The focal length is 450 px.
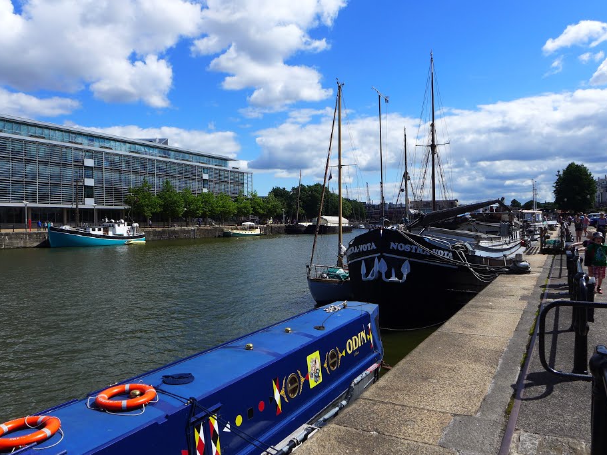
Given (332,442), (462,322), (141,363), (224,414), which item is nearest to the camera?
(332,442)

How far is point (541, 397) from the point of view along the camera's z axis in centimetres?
502

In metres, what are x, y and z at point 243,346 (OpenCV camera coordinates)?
(-0.90, 1.80, 6.78)

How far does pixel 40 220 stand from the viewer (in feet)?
248

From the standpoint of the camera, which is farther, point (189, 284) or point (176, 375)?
point (189, 284)

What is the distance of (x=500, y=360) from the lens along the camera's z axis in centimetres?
650

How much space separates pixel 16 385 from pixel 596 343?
12.9 m

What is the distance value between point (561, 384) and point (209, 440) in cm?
421

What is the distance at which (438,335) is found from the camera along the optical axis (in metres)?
8.08

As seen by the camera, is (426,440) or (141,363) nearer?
(426,440)

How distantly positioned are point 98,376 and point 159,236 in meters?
66.6

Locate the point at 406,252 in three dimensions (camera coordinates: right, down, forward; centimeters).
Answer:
(329, 79, 1417)

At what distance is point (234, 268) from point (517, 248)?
65.7ft

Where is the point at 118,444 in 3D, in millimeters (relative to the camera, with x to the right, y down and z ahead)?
(-1640, 1929, 4025)

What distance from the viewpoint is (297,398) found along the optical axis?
257 inches

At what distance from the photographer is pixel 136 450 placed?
4182 millimetres

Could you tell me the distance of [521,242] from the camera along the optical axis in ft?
81.9

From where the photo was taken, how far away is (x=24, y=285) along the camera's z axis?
26358mm

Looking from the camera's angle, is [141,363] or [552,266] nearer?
[141,363]

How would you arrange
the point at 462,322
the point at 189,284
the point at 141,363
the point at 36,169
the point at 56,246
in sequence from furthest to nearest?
the point at 36,169, the point at 56,246, the point at 189,284, the point at 141,363, the point at 462,322

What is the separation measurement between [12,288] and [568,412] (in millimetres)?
28143

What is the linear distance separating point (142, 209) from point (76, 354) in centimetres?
7080

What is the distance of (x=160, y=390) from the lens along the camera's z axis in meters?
5.02
